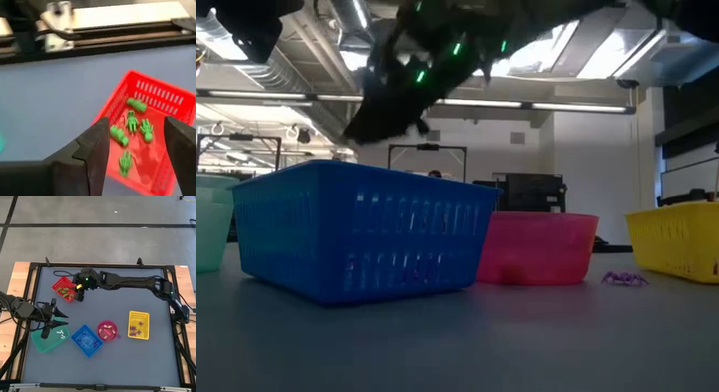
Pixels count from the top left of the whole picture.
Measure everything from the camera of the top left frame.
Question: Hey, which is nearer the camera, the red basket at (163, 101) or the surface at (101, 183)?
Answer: surface at (101, 183)

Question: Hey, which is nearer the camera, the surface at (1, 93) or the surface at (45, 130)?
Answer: surface at (45, 130)

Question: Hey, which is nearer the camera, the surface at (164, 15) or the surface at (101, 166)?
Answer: surface at (101, 166)

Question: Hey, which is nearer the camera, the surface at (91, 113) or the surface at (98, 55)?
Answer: surface at (91, 113)

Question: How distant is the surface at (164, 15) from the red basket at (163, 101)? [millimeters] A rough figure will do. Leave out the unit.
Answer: 316

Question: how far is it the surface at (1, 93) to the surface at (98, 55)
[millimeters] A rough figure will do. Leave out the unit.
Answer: 199

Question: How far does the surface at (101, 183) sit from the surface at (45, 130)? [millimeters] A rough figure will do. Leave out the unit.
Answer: 227

